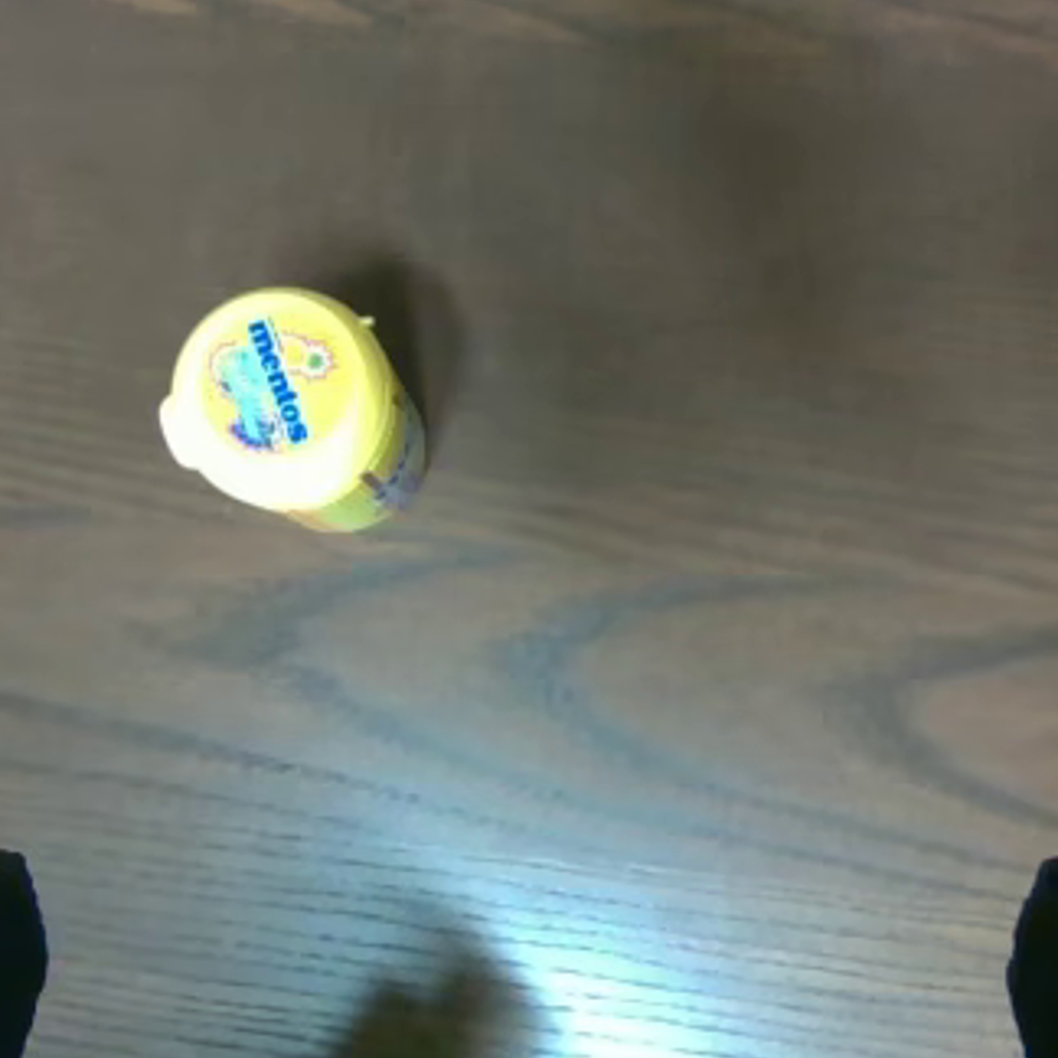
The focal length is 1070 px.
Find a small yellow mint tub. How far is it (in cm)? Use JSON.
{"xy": [288, 409], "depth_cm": 26.2}
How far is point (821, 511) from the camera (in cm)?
34.6
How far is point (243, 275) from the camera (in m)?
0.362
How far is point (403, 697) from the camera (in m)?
0.346
